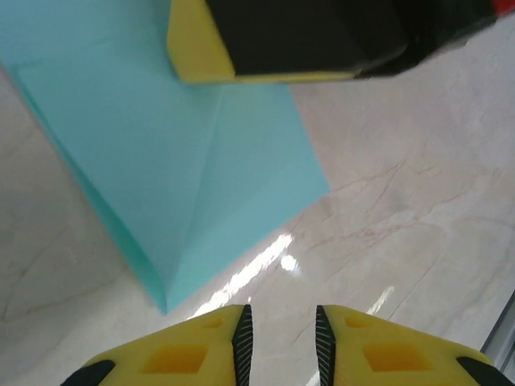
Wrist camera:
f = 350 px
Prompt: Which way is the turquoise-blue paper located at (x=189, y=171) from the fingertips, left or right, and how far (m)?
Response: 0.035 m left.

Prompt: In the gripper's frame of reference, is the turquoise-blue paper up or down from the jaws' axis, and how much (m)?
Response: 0.020 m up.

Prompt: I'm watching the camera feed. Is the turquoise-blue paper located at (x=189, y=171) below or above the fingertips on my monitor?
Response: Above.

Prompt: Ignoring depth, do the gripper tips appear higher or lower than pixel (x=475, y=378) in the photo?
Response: Higher.

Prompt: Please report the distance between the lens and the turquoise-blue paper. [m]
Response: 0.133 m.

